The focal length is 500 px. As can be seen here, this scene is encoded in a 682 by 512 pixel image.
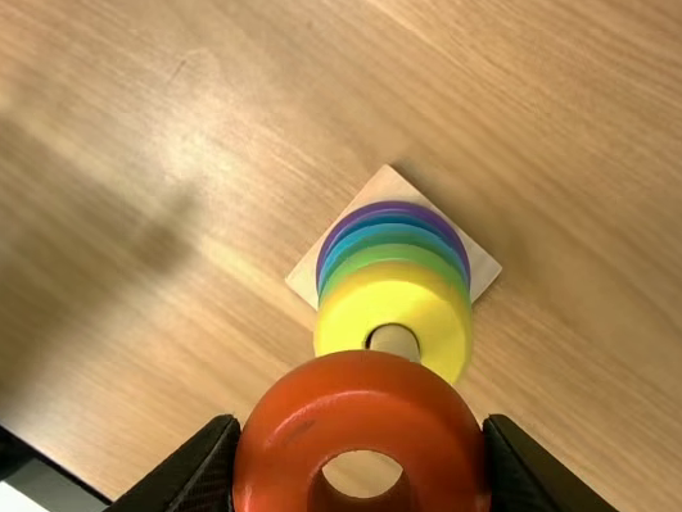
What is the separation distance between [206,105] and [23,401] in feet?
0.73

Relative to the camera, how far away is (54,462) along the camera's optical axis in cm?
35.2

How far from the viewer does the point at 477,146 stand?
26.8 cm

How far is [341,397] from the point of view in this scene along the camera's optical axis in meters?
0.08

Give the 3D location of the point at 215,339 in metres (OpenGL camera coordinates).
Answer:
(-0.075, -0.050, -0.302)

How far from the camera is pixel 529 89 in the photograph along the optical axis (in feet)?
0.85

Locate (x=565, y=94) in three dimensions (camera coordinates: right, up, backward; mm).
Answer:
(119, 86, -259)

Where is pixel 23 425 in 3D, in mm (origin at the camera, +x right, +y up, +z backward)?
(-205, -110, -326)

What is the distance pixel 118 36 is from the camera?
280mm

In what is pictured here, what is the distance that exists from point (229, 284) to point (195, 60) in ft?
0.41

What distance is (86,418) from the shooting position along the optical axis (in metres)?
0.32

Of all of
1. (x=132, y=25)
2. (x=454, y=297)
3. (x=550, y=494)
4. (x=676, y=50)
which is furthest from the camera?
(x=132, y=25)

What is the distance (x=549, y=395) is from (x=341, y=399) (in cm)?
25.0

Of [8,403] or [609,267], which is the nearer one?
[609,267]

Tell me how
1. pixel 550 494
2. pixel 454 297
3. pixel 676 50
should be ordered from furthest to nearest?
pixel 676 50, pixel 454 297, pixel 550 494

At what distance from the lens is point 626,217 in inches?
10.45

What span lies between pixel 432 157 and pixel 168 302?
6.92 inches

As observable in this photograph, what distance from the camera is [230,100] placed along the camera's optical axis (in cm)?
27.9

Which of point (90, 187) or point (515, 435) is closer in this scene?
point (515, 435)

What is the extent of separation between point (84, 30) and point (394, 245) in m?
0.23

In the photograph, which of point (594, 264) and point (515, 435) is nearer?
point (515, 435)

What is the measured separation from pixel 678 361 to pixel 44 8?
0.41 metres

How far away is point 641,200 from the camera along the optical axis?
0.26 m
